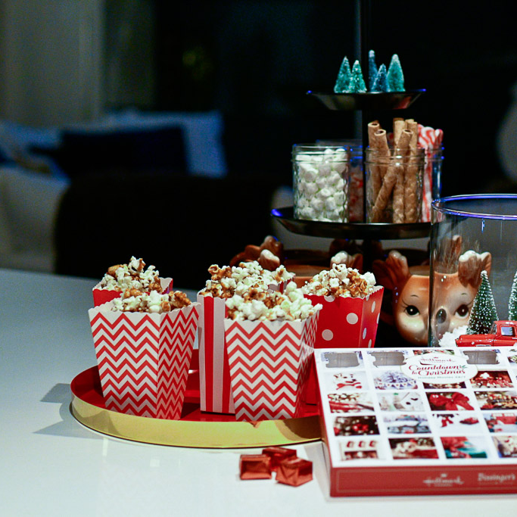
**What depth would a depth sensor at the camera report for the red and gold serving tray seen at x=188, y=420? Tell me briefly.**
That's 4.5 ft.

